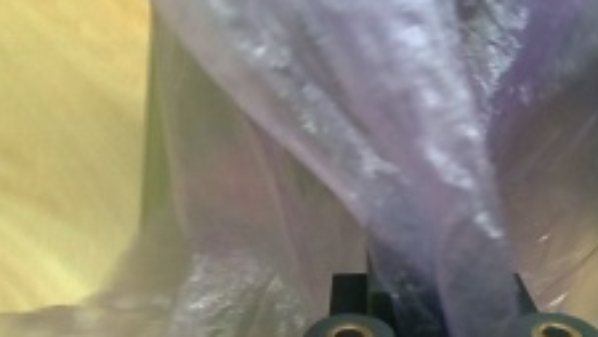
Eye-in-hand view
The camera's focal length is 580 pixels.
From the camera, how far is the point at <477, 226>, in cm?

7.2

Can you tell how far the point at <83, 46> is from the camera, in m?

0.435

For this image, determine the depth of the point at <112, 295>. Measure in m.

0.265

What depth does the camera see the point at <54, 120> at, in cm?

35.8

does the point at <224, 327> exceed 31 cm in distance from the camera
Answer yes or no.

no

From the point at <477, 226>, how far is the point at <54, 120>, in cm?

33.1

